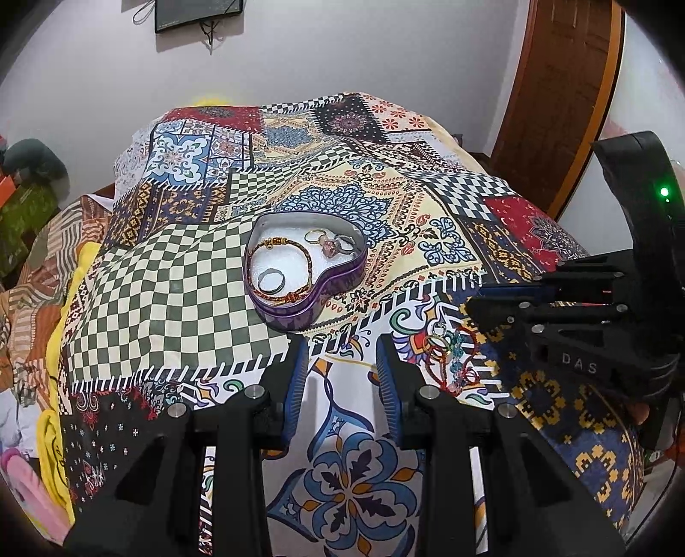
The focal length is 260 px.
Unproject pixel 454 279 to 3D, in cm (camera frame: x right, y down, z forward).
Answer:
(8.3, 0.2, 18.6)

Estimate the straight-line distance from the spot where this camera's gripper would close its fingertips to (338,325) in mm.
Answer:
67

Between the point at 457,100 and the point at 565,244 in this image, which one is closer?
the point at 565,244

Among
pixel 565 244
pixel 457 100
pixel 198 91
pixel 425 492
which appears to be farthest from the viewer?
pixel 457 100

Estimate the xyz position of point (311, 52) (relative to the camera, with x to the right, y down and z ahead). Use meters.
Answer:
(-0.154, -1.093, 0.939)

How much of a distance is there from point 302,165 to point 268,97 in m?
1.037

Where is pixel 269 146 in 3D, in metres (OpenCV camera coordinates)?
(-0.153, -0.269, 0.485)

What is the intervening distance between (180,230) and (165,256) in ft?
0.169

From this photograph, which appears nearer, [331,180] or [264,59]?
[331,180]

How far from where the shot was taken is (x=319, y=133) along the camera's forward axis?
566 mm

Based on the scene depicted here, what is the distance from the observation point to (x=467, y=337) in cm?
15.5

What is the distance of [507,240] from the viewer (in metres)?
0.248

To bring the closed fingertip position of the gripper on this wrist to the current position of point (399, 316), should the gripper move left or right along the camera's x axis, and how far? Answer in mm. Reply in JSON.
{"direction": "right", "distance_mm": 36}

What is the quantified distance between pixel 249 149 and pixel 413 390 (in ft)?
1.685

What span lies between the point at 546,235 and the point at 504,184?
138 mm

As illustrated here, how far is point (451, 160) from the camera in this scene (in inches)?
19.79

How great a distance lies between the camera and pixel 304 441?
0.444ft

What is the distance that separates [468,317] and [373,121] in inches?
23.02

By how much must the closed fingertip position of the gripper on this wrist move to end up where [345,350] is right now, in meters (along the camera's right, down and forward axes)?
(0.002, 0.016, 0.045)

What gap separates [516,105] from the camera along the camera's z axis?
1.338 metres

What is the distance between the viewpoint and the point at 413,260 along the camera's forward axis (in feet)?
0.649

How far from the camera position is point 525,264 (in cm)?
21.5

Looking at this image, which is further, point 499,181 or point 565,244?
point 499,181

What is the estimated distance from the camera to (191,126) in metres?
0.395

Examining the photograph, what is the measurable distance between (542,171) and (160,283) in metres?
2.062

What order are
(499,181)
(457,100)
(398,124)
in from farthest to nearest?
(457,100), (398,124), (499,181)

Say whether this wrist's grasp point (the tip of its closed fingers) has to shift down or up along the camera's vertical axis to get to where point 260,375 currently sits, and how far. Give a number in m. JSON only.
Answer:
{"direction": "down", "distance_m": 0.036}
